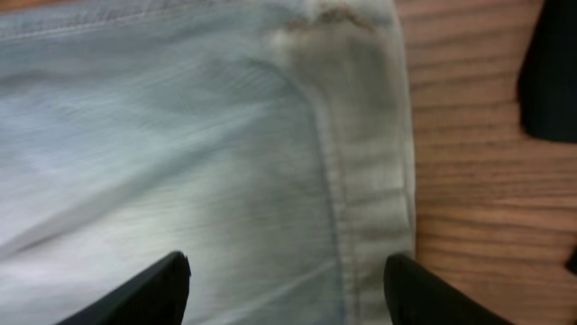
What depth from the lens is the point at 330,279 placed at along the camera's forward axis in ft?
0.542

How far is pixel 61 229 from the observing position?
187mm

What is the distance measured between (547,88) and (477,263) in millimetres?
89

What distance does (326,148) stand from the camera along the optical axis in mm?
148

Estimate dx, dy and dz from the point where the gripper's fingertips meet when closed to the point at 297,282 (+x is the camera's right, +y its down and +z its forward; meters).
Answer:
(0.007, 0.035, 0.074)

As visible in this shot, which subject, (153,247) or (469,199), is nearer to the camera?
(469,199)

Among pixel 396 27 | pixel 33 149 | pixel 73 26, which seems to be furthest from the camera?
pixel 33 149

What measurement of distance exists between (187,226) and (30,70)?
0.409 feet

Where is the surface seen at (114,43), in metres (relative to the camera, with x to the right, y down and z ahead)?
(-0.090, -0.062, 0.152)

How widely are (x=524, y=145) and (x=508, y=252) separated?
54mm

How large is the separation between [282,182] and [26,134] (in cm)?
15.8

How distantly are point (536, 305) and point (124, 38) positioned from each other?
254mm

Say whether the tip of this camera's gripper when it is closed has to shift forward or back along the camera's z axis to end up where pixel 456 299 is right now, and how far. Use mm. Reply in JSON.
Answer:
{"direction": "back", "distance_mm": 33}

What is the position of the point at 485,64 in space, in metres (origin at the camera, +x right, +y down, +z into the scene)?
(0.089, -0.043, 0.129)

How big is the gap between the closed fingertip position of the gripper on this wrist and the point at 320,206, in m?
0.065

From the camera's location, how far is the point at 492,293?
0.152 metres

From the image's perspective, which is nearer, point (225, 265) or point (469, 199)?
point (469, 199)

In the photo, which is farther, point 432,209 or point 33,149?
point 33,149

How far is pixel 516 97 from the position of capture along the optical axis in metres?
0.130

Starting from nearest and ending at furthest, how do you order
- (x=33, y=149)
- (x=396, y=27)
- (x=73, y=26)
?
(x=396, y=27), (x=73, y=26), (x=33, y=149)

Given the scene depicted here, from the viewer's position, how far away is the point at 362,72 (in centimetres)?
13.7

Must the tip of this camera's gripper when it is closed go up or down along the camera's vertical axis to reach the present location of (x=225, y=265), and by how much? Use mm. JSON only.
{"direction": "down", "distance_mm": 27}

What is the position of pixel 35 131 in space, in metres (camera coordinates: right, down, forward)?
(-0.149, -0.018, 0.173)

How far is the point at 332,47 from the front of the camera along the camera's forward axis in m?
0.136

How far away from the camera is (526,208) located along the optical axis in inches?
5.51

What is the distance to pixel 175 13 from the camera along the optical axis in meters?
0.144

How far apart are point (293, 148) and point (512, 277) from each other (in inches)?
5.15
